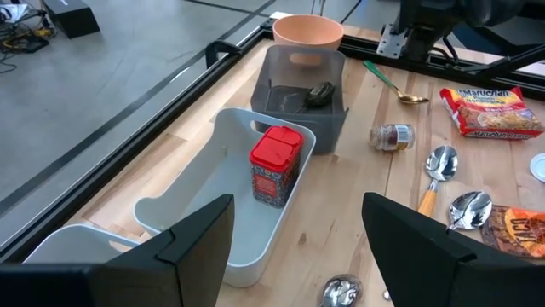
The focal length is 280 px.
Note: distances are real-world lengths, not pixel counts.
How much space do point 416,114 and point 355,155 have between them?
0.576 ft

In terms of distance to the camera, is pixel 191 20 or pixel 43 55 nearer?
pixel 43 55

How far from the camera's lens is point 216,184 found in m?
0.385

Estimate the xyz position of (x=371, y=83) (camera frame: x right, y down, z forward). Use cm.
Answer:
(20.4, -15.2, 57.9)

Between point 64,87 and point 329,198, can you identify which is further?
point 64,87

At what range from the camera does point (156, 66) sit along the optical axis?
7.688 feet

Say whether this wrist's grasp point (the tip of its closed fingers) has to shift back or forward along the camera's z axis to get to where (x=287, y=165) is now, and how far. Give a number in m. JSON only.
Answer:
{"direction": "forward", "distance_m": 0.199}

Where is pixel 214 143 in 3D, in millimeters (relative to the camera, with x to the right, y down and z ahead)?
(-84, -17, 382)

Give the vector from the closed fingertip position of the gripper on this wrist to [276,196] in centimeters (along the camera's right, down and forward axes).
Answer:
(-0.8, 3.0, 23.0)

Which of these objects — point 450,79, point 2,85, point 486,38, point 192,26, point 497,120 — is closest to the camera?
point 497,120

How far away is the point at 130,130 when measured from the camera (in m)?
1.784

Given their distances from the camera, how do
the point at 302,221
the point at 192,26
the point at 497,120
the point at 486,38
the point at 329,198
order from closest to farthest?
the point at 302,221 < the point at 329,198 < the point at 497,120 < the point at 486,38 < the point at 192,26

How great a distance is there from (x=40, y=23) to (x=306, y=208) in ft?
11.423

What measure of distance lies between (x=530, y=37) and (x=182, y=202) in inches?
72.18

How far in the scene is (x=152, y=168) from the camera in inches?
15.94

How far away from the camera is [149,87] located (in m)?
2.124

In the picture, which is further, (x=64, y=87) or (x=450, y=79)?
(x=64, y=87)

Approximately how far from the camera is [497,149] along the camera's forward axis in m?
0.453

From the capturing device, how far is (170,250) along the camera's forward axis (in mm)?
63

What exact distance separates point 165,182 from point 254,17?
313.8cm

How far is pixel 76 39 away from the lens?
260.9 centimetres

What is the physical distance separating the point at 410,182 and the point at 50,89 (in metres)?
2.594

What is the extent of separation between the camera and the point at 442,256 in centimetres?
6.3

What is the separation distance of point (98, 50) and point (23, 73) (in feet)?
1.931

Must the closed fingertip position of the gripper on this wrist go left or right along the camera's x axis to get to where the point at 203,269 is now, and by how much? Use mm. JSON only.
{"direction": "left", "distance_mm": 29}

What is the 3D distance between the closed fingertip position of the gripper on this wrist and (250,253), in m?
0.235

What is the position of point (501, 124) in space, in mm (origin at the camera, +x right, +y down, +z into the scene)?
(377, -53, 454)
